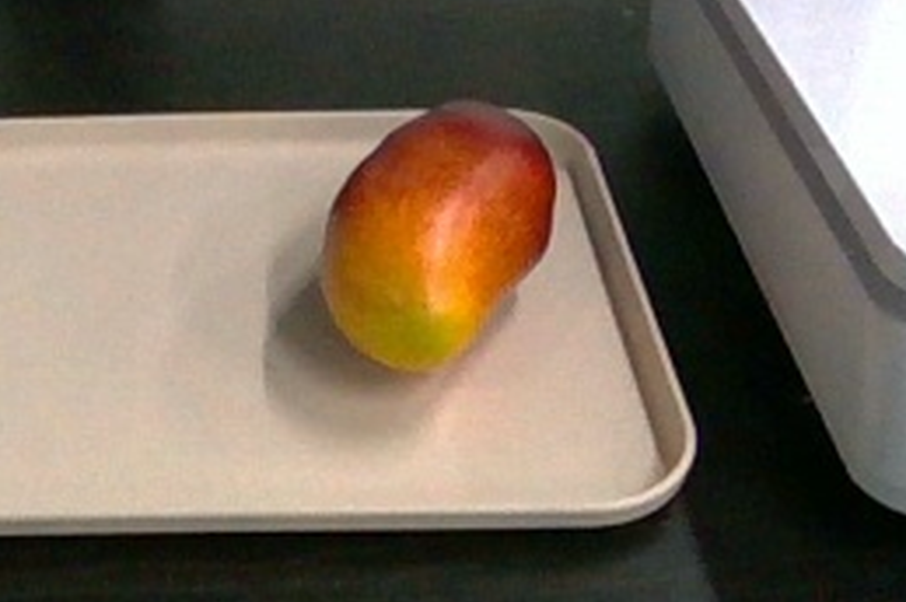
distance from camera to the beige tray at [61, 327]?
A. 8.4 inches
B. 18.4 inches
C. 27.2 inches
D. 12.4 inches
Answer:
B.
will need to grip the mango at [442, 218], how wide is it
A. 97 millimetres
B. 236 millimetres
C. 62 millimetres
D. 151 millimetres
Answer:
C.
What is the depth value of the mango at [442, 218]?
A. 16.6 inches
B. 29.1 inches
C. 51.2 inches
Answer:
A.
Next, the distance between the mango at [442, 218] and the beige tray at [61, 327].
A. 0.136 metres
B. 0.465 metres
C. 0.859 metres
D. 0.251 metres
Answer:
A.
